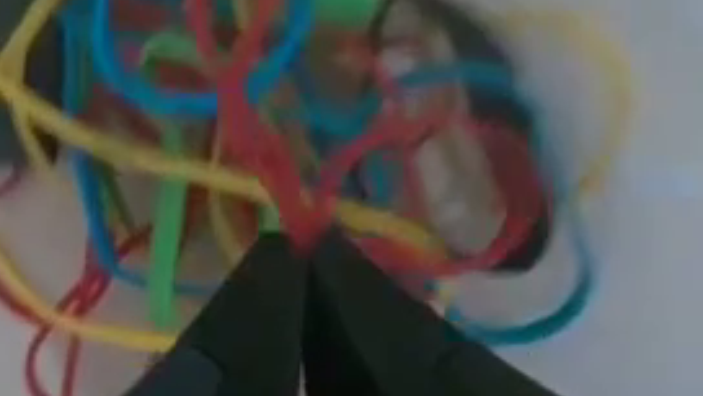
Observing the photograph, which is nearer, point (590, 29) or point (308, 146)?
point (308, 146)

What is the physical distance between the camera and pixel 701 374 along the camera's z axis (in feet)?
0.58

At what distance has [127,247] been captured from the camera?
156 mm

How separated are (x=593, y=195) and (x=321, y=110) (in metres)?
0.06

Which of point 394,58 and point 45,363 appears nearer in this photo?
point 394,58

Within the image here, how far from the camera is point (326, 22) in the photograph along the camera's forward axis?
13.5cm

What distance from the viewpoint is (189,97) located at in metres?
0.13

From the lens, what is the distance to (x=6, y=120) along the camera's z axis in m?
0.15

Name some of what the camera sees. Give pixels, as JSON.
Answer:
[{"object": "thin red rubber band", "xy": [257, 146]}]

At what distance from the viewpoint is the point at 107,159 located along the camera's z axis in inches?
5.50

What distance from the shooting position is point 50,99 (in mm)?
142

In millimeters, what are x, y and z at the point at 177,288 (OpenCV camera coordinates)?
(-32, 17, 152)

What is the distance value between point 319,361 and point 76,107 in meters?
0.08

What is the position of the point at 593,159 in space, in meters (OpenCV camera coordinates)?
(0.046, -0.008, 0.172)

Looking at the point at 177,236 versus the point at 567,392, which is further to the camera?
the point at 567,392

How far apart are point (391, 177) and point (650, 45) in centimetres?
6.3

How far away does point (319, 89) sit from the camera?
0.14 metres

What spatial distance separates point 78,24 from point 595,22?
99 millimetres
